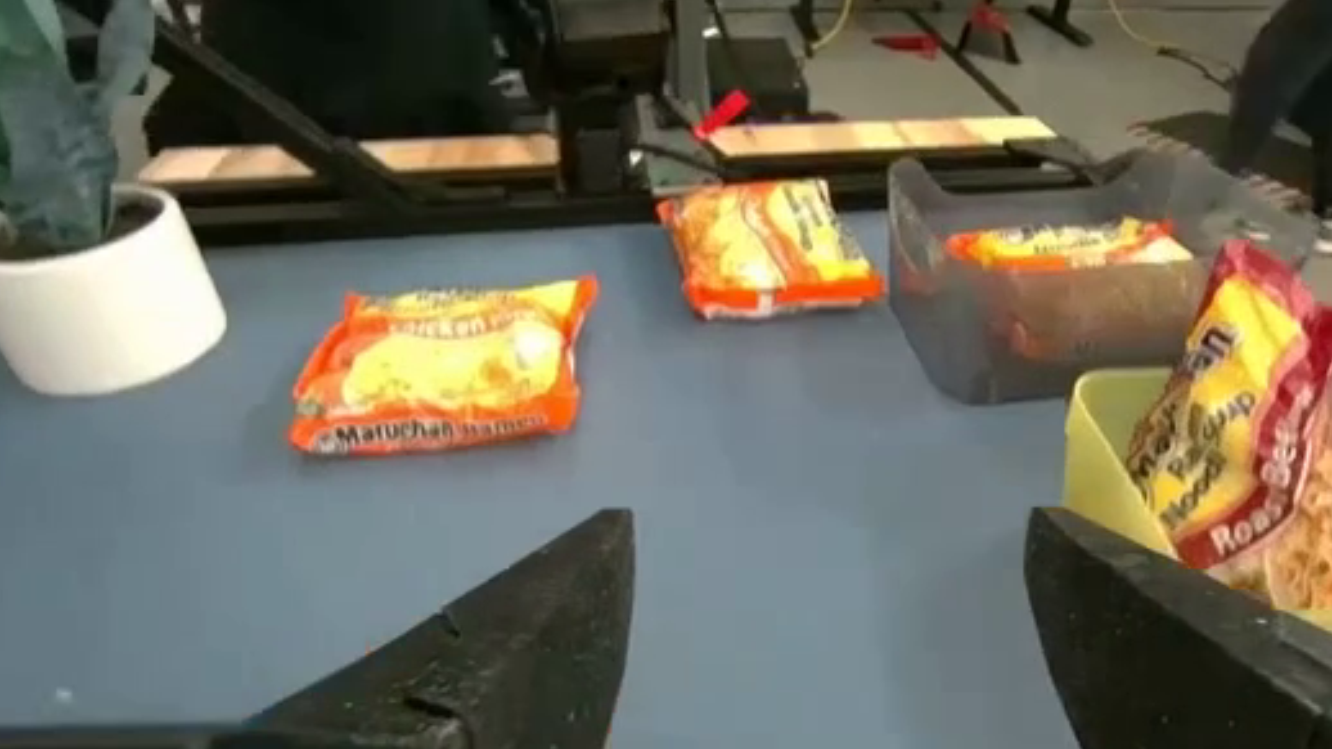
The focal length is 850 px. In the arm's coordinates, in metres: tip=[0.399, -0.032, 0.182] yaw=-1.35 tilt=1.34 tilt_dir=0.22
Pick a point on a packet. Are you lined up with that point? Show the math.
Packet: pixel (443, 366)
Going straight down, the gripper lands: below the picture
Gap right in the picture ≈ -0.163 m
Gap up in the picture ≈ 0.254 m
Picture right, in the arm's axes = (cos(yaw), sin(yaw)) = (cos(-1.35), sin(-1.35)) = (0.219, -0.976)
Picture up, in the arm's axes = (-sin(yaw), cos(yaw)) = (0.976, 0.219)
Move = gap right * picture right + gap up * picture up = -0.163 * (0.219, -0.976) + 0.254 * (0.976, 0.219) = (0.212, 0.215) m
New position = tip + move = (0.399, -0.032) + (0.212, 0.215) = (0.611, 0.183) m
Distance to move = sqrt(0.212^2 + 0.215^2) = 0.302 m
Lined up (within 0.02 m)? 0.302 >= 0.02, so no
